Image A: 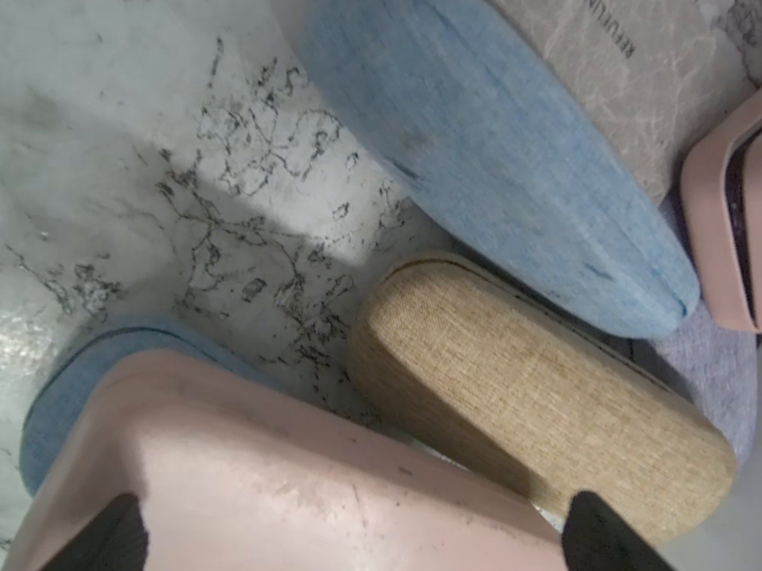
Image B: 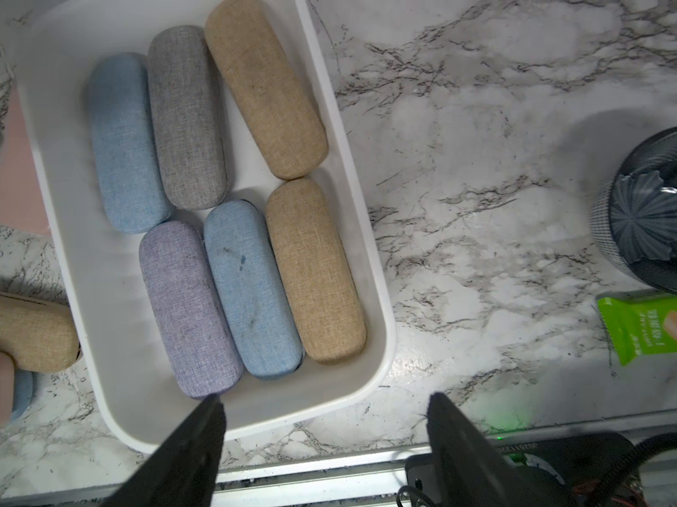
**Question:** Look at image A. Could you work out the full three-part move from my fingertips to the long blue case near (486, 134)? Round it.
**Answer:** right by 4 centimeters, up by 5 centimeters and forward by 6 centimeters

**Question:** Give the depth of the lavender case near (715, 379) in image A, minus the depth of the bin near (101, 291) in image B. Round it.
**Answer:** -5 centimeters

